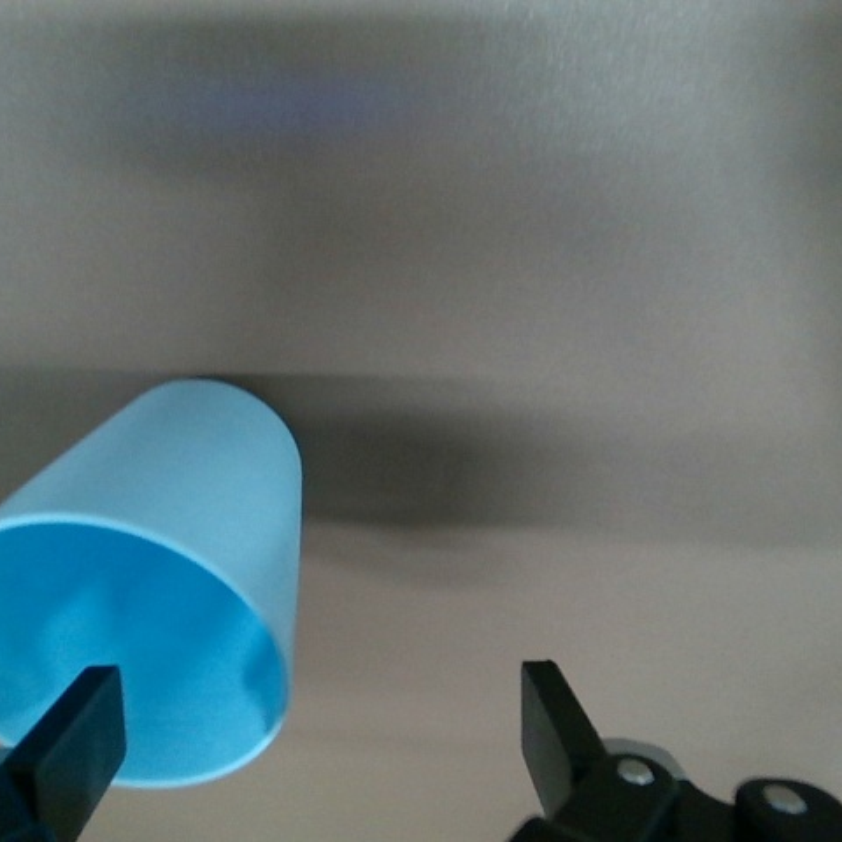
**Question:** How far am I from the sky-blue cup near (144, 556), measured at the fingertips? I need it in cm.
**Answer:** 7.4 centimetres

